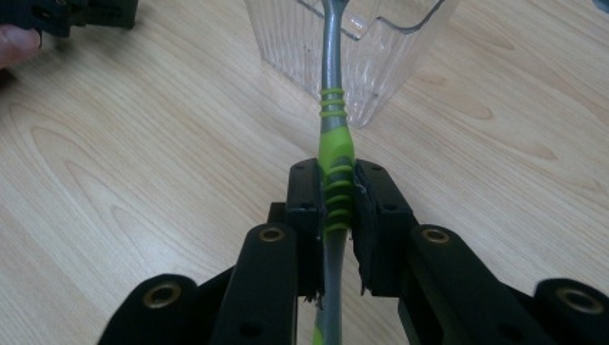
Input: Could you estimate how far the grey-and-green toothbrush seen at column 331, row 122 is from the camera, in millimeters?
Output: approximately 93 mm
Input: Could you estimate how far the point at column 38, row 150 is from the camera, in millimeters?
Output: approximately 219 mm
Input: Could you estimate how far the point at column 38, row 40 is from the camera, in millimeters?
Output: approximately 206 mm
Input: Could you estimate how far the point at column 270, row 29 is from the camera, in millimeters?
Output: approximately 193 mm
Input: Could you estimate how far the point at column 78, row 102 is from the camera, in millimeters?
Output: approximately 229 mm
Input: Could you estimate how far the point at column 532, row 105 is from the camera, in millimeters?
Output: approximately 230 mm
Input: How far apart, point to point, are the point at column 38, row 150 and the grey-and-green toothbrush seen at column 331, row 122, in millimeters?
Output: approximately 233 mm
